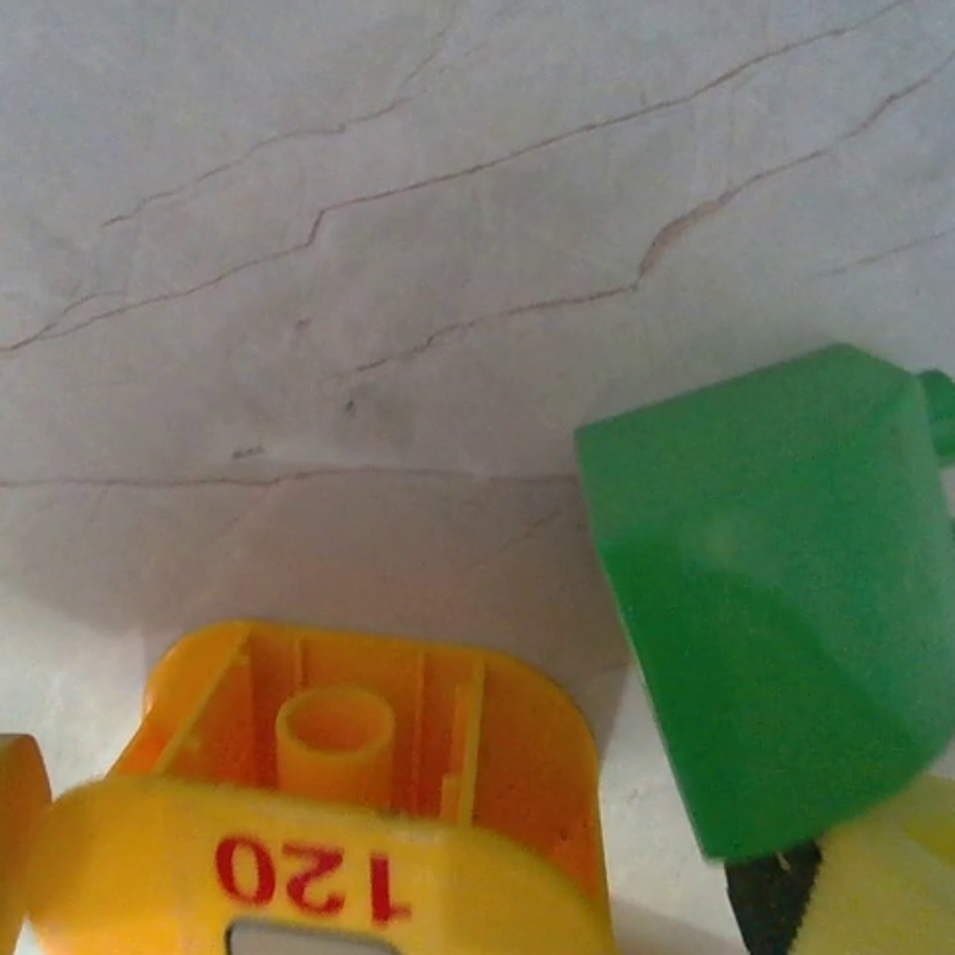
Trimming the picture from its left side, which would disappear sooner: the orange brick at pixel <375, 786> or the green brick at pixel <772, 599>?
the orange brick

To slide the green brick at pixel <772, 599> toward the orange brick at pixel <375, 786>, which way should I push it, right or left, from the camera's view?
left

